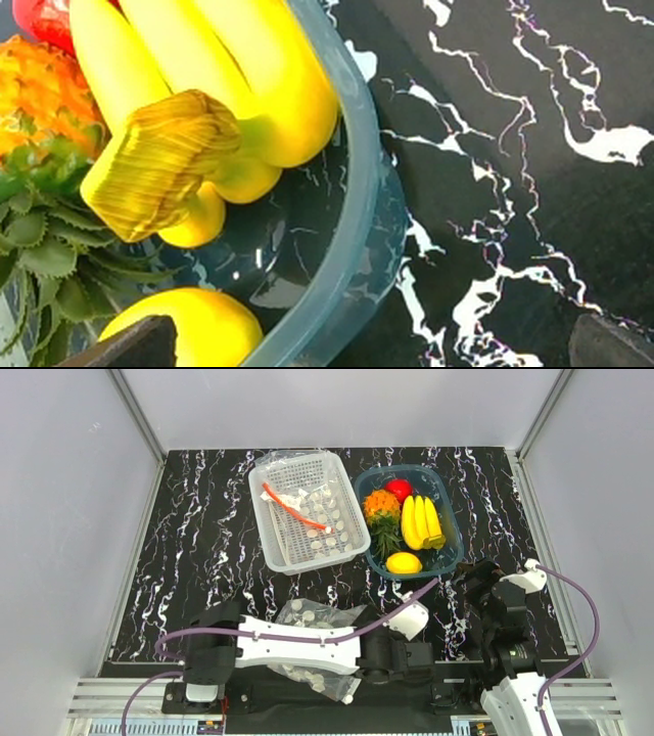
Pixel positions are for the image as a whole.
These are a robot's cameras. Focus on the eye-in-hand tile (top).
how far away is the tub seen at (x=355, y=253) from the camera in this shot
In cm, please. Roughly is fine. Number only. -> 22
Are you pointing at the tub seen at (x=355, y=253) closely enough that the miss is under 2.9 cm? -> no
